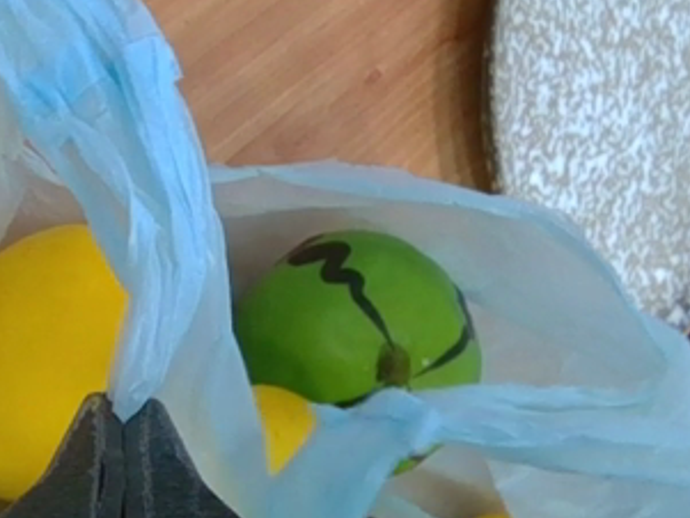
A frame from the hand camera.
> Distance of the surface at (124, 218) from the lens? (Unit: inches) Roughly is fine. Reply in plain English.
Looking through the camera, the surface at (124, 218) is about 6 inches away.
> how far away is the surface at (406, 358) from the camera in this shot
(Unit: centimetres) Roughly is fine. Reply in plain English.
Looking through the camera, the surface at (406, 358) is about 30 centimetres away.
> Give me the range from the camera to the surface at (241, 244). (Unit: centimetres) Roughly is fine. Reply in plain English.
From the lens, the surface at (241, 244) is about 32 centimetres away.
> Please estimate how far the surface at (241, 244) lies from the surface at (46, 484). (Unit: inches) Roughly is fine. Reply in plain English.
The distance from the surface at (241, 244) to the surface at (46, 484) is 9 inches.
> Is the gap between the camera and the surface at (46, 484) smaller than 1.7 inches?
Nope
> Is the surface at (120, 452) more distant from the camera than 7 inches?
Nope
